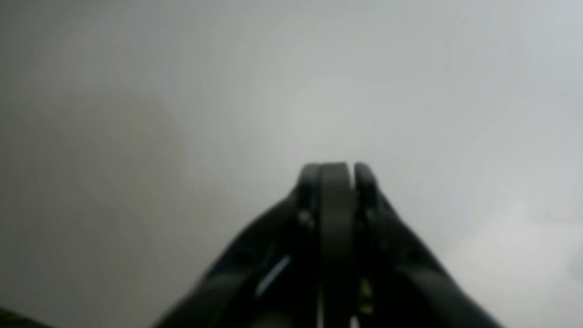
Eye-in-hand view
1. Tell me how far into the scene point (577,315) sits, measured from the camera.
It's roughly 16.5 centimetres from the lens.
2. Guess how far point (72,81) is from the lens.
About 25.4 centimetres.
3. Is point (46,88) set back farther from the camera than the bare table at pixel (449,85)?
yes
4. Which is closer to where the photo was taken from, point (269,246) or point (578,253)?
Going with point (269,246).
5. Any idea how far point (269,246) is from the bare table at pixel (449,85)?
Estimated: 16.1 centimetres.
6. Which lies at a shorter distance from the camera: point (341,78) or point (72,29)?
Point (341,78).
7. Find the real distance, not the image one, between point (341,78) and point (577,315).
About 15.6 centimetres apart.
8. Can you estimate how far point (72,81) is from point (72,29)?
The distance is about 3.4 centimetres.
